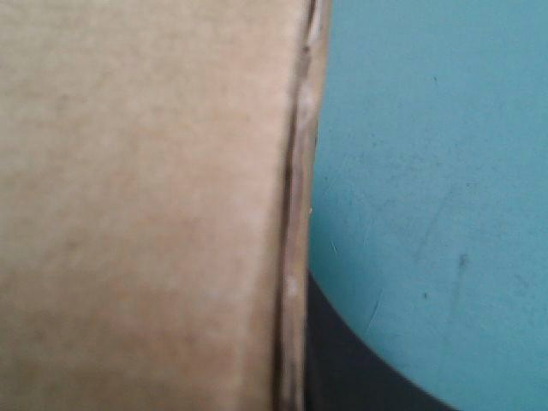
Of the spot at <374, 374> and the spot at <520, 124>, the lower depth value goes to the spot at <374, 374>.
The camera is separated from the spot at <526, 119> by 32cm.
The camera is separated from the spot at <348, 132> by 34cm.
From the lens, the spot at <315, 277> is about 33cm away.
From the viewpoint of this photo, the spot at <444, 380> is 31cm away.
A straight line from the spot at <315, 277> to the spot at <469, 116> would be 17cm long.
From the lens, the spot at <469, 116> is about 33cm away.
